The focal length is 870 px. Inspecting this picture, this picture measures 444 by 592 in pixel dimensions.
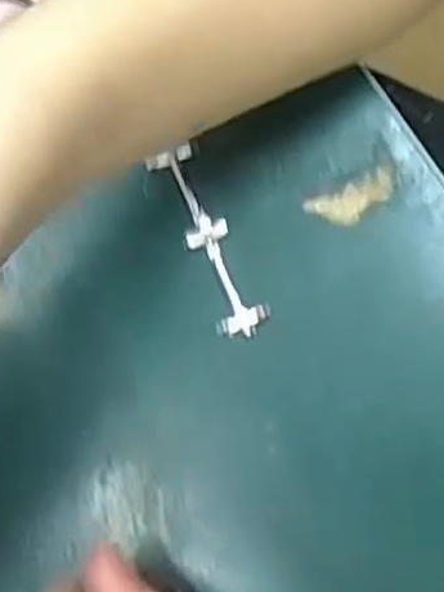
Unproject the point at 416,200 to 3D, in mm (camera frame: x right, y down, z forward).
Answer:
(68, -34, 299)

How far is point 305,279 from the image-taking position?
0.292 m

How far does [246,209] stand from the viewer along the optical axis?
0.298 meters

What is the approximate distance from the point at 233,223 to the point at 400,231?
0.057 m

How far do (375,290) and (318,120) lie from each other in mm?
67

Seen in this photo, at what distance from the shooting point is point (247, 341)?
0.286 meters

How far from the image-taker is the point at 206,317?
291 millimetres

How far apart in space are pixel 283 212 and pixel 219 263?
2.9cm

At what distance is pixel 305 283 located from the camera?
29.2 centimetres

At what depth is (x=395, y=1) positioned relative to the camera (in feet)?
0.945

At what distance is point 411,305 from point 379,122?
6.8cm

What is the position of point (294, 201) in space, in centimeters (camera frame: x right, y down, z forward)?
(2.5, -3.3, 30.0)

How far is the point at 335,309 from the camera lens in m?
0.289

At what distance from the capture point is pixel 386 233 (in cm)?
29.6

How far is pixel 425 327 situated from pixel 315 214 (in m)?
0.053

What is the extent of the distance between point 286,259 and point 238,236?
1.8 centimetres

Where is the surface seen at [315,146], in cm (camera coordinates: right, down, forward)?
(3.4, -5.4, 30.7)

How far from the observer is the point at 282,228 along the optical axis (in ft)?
0.971
